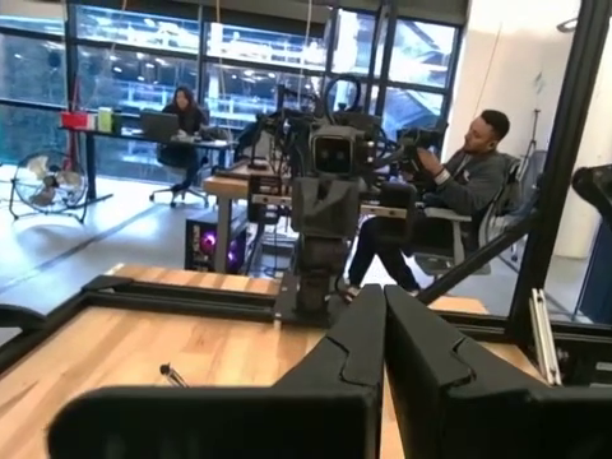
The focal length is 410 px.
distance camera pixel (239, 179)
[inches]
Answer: 79.6 in, roughly.
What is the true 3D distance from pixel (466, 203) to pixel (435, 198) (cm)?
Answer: Best guess: 17.1 cm.
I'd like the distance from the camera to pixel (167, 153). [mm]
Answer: I'd estimate 4153 mm.
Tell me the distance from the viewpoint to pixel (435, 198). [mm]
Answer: It's 2175 mm away.
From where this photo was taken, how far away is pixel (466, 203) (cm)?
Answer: 206.6 cm or so.
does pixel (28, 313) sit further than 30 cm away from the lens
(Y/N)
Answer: Y.
